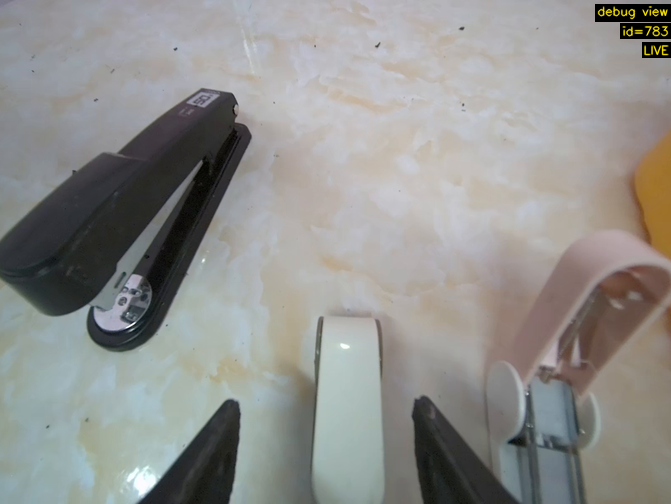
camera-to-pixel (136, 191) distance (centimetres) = 12
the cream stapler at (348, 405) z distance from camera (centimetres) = 9
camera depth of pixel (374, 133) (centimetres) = 21
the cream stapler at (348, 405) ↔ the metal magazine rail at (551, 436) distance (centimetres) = 8
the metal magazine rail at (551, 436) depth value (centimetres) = 11
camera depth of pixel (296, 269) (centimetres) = 16
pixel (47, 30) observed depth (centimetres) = 28
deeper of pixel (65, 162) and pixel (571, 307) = pixel (65, 162)
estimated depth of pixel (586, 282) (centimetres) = 8
